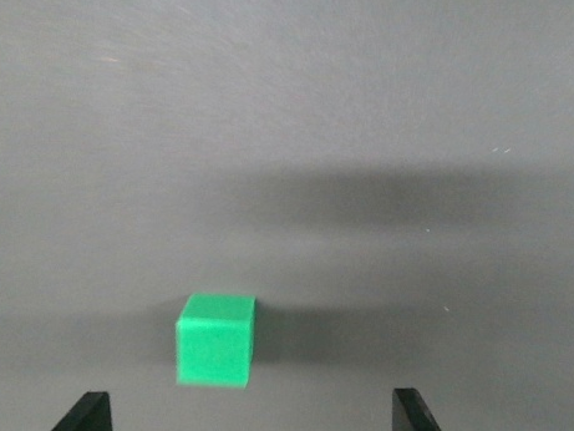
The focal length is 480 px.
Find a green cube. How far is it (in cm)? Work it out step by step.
Position in the image: (217, 341)
Edge pixels: (212, 385), (216, 294)
Size in the image = sqrt((216 - 212)^2 + (385 - 294)^2) = 91 px
True size ≈ 4.7 cm
Distance = focal length * true size / size in the image = 480 * 4.7 / 91 = 24.8 cm
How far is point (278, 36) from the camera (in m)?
0.23
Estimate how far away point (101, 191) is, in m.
0.25
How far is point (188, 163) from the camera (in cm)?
24.7
